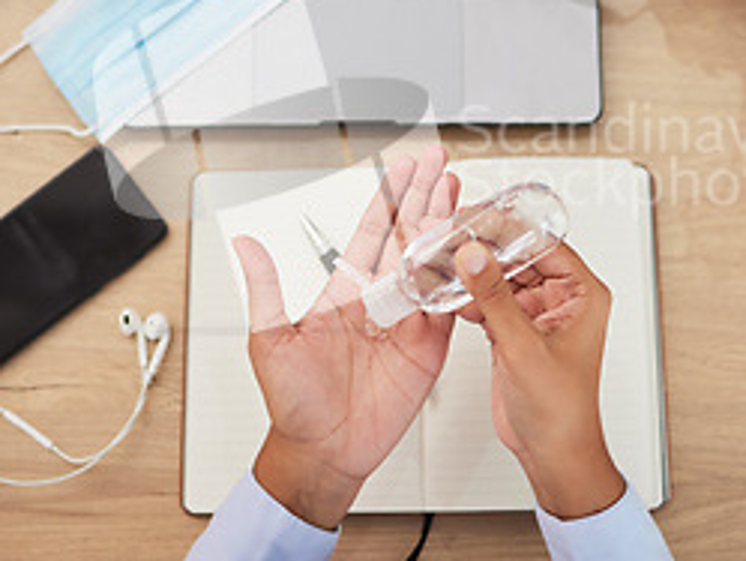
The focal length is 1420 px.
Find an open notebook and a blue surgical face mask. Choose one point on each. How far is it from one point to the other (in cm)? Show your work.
Open notebook: at (459, 394), depth ≈ 84.3 cm
Blue surgical face mask: at (160, 4), depth ≈ 90.3 cm
Offset in the image plane ≈ 30.2 cm
Depth offset = 90.3 - 84.3 = 6.0 cm
Straight-line distance = √(offset in the image plane² + depth offset²) = √(30.2² + 6.0²) = 30.8 cm
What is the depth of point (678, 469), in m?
0.845
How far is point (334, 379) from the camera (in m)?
0.838
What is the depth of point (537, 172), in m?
0.877
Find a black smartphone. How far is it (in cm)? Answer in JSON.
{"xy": [37, 262], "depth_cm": 87.0}
